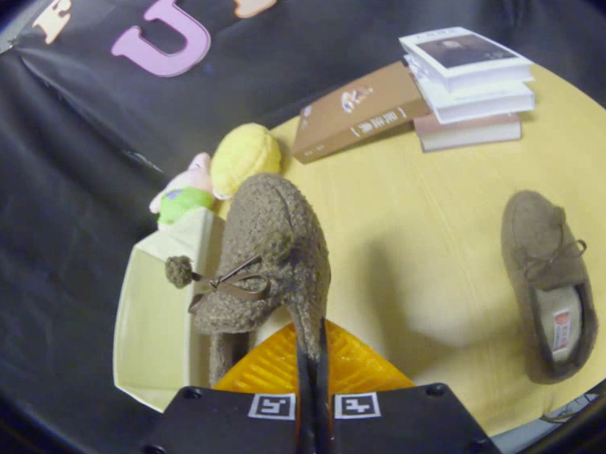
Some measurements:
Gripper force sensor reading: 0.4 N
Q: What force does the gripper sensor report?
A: 0.4 N
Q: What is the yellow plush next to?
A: The yellow plush is next to a pink and green soft toy.
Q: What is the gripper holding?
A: A fuzzy brown shoe
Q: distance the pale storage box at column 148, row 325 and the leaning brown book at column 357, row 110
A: 0.535 m.
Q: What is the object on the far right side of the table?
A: A brown slip-on shoe
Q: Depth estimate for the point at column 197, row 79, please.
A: 0.652 m.
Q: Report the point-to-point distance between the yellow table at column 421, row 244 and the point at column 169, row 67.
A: 0.873 m.
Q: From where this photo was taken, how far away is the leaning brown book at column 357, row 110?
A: 0.406 m.
